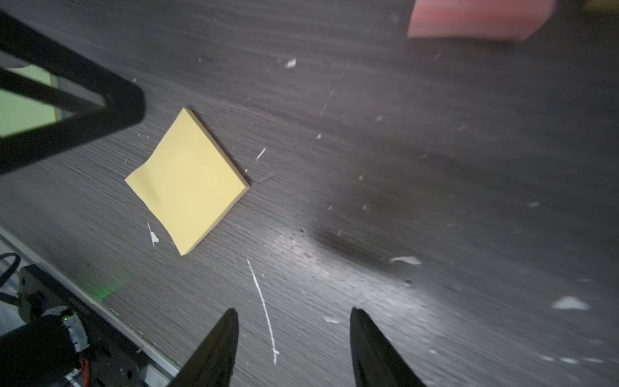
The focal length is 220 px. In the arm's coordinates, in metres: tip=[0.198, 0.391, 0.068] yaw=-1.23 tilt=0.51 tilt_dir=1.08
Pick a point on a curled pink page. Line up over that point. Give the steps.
Curled pink page: pixel (480, 19)
Going straight down, the gripper lands at: (327, 269)
Gap right in the image ~ 0.070 m
Gap up in the image ~ 0.122 m
Image right, in the arm's axes = (cos(yaw), sin(yaw)) = (cos(-1.23), sin(-1.23)) = (0.334, -0.942)
Image up, in the arm's axes = (-sin(yaw), cos(yaw)) = (0.942, 0.334)
Move = gap right * image right + gap up * image up = 0.070 * (0.334, -0.942) + 0.122 * (0.942, 0.334) = (0.138, -0.025) m
Target = tip + move = (0.198, 0.391) + (0.138, -0.025) = (0.336, 0.366) m
Distance to move = sqrt(0.138**2 + (-0.025)**2) = 0.140 m
Lined up already (within 0.02 m)? 0.140 >= 0.02, so no
